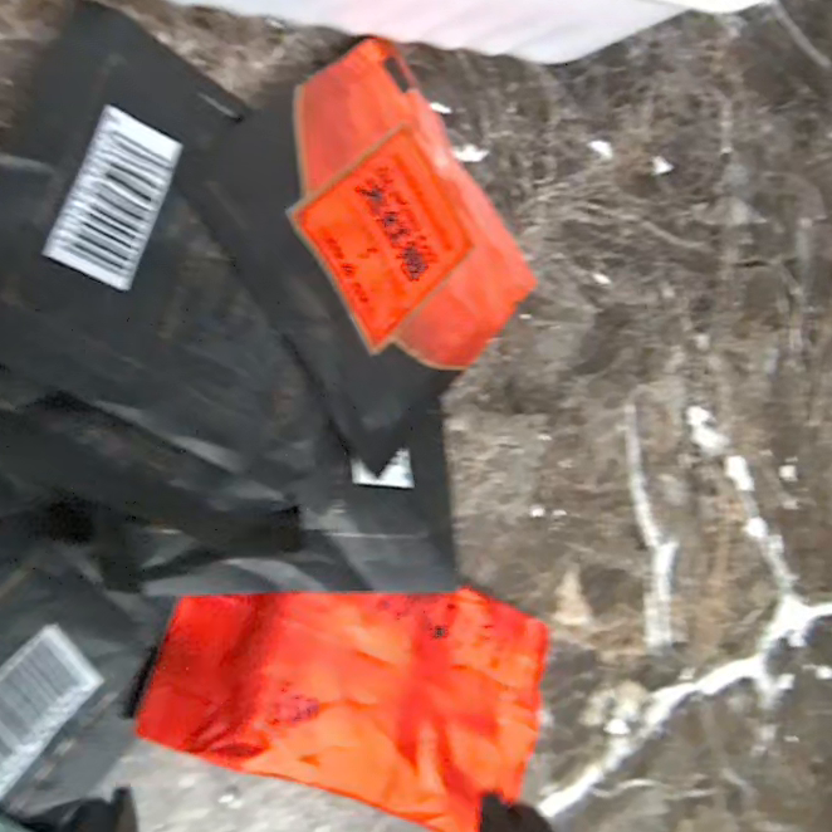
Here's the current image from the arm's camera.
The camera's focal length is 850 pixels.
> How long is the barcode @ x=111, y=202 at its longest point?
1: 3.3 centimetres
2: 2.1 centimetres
1
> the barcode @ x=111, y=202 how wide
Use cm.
1.7 centimetres
